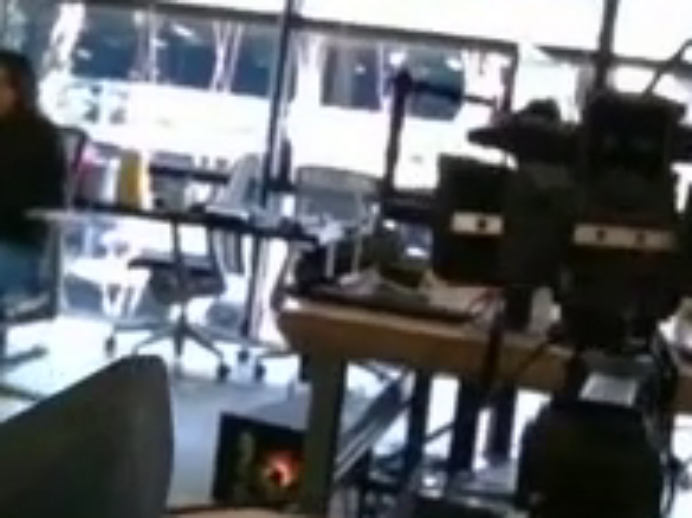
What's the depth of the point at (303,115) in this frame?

499.3 centimetres, roughly.

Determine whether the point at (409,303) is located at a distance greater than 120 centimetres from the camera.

Yes

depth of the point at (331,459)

Approximately 242.4 centimetres.

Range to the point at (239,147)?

It's 501.2 centimetres away.

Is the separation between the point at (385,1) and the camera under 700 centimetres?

Yes

